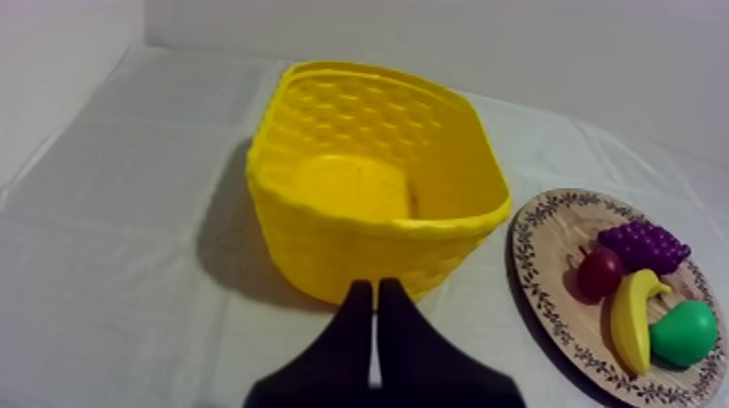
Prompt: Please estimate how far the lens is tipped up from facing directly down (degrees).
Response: 49

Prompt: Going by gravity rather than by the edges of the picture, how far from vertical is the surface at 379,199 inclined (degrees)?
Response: 89

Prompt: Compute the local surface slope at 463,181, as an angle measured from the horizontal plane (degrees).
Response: 78

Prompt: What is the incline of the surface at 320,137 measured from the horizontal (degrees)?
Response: 77

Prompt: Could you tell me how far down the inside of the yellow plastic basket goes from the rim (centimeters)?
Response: 11.1

